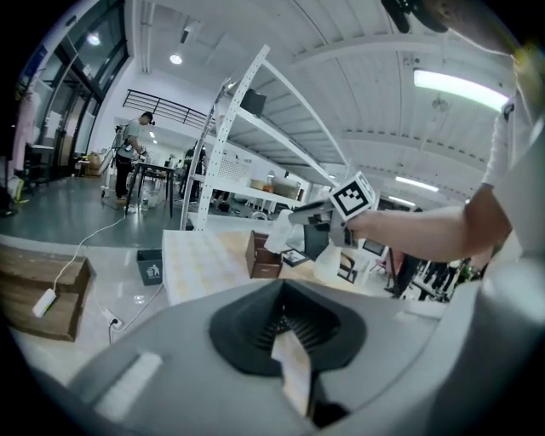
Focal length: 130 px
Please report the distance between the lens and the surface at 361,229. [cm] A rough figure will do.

24 centimetres

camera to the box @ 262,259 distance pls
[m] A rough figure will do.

0.44 metres

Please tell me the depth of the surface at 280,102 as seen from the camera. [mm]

925 millimetres

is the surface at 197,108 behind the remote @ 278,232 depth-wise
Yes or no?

yes

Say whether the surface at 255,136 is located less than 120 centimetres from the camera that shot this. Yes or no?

yes

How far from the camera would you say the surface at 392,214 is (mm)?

204 millimetres

